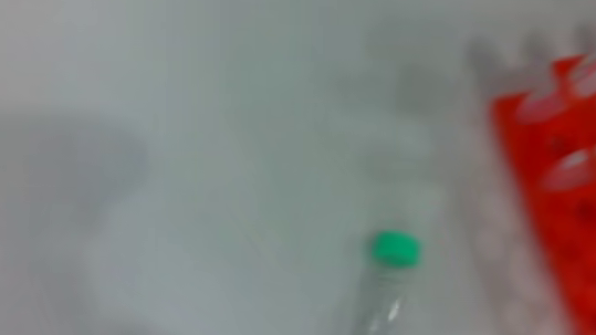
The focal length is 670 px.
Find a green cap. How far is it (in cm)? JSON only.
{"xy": [394, 248], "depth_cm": 31.9}
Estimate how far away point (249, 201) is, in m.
0.30
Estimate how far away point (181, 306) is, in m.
0.28
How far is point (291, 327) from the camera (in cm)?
29.6
